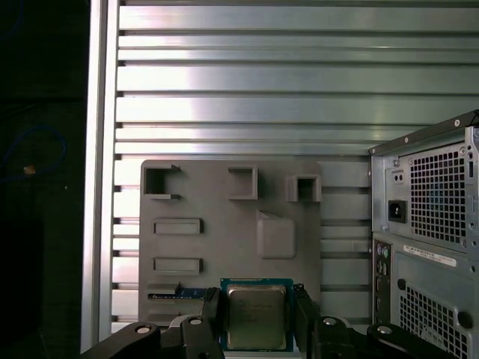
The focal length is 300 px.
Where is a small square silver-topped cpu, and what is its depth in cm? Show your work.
Location: (257, 315)
Opposite edges: (228, 317), (286, 317)
Apparent span = 286 - 228 = 58 px
True span ≈ 2.8 cm
Distance = focal length · true span / apparent span = 300 · 2.8 / 58 = 14.5 cm
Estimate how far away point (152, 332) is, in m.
0.097
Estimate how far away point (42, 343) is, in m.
1.185
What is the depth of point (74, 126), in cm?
123.3
